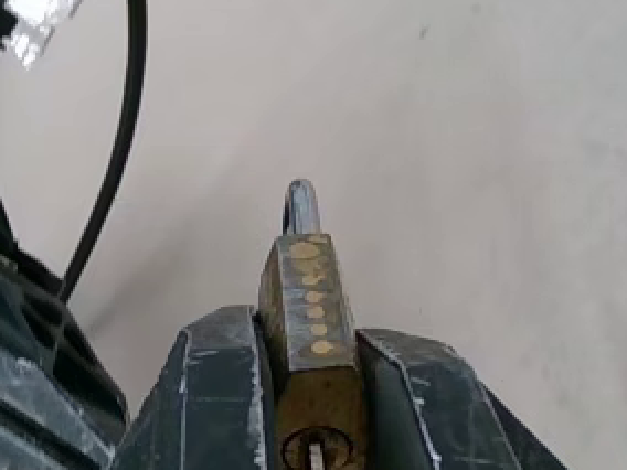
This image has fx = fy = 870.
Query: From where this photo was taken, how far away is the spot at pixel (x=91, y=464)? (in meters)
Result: 0.123 meters
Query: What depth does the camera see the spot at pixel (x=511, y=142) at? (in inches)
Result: 8.6 inches
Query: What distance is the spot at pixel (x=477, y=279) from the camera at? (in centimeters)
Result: 20.4 centimeters
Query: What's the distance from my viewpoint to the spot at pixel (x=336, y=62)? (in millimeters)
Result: 285 millimeters
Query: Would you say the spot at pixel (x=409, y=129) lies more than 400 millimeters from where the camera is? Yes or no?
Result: no
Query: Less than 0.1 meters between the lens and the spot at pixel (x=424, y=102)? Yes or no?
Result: no
